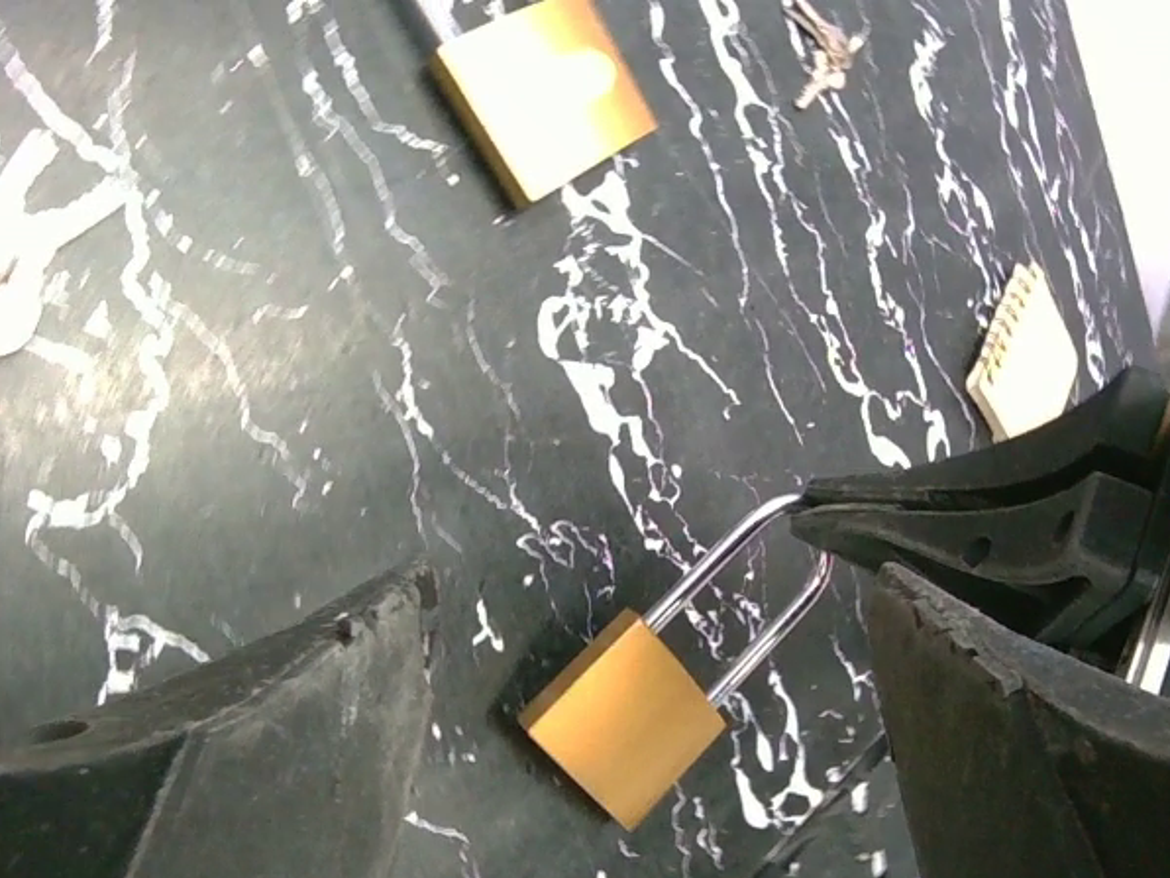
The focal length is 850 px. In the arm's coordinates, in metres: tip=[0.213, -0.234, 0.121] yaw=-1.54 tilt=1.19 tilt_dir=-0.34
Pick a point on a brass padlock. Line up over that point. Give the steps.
Brass padlock: pixel (532, 77)
Spot straight below the gripper: (385, 595)
Offset right in the picture: about 0.028 m
Offset up in the picture: about 0.157 m
Picture right, in the arm's axes = (cos(yaw), sin(yaw)) = (cos(-1.54), sin(-1.54)) = (0.031, -1.000)
Picture up, in the arm's axes = (-sin(yaw), cos(yaw)) = (1.000, 0.031)
Move = offset right * picture right + offset up * picture up = 0.028 * (0.031, -1.000) + 0.157 * (1.000, 0.031) = (0.158, -0.023) m
Target = tip + move = (0.213, -0.234) + (0.158, -0.023) = (0.371, -0.257) m
Distance to move = sqrt(0.158^2 + (-0.023)^2) = 0.160 m
Lined up already (within 0.02 m)? 0.160 >= 0.02, so no
